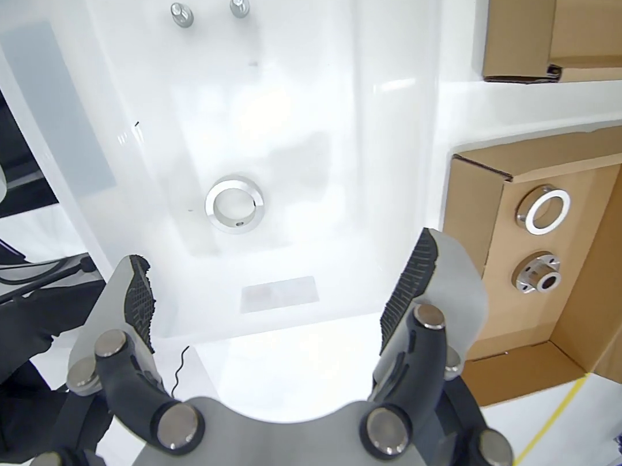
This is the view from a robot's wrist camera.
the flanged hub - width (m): 0.047
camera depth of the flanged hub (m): 0.298
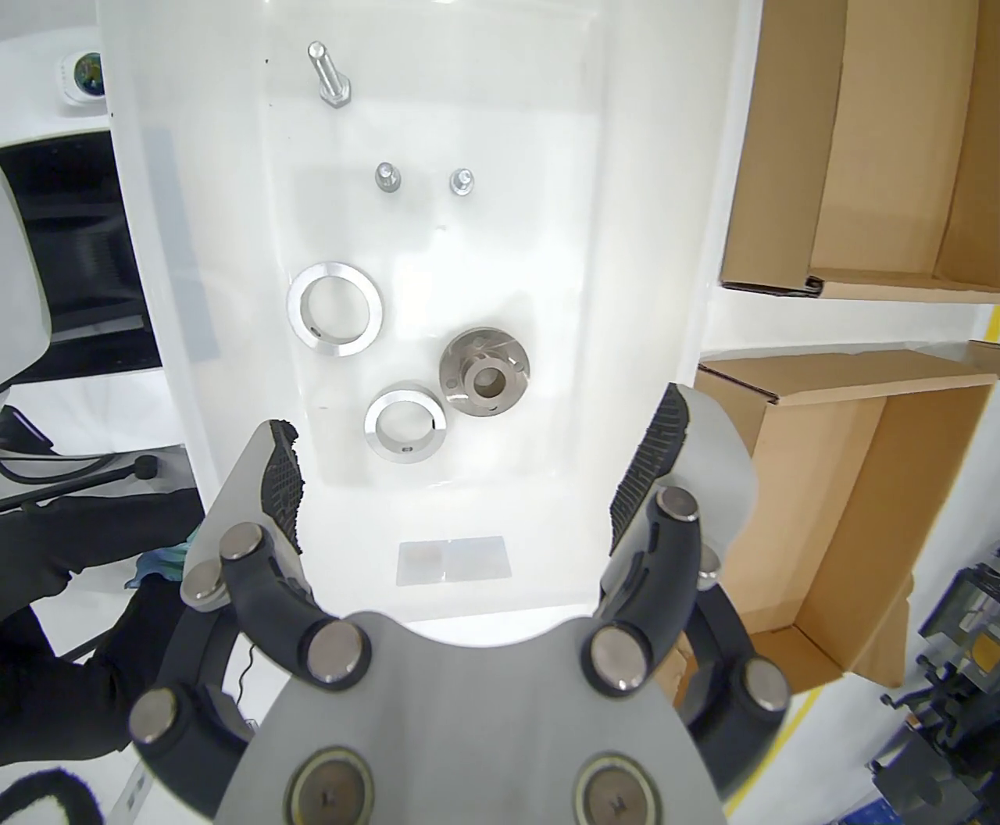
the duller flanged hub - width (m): 0.055
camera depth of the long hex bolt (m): 0.160
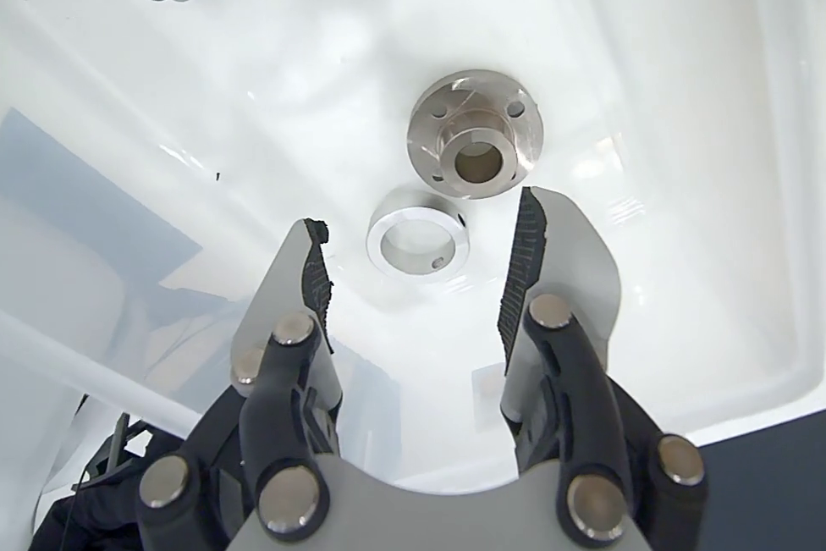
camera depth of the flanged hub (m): 0.150
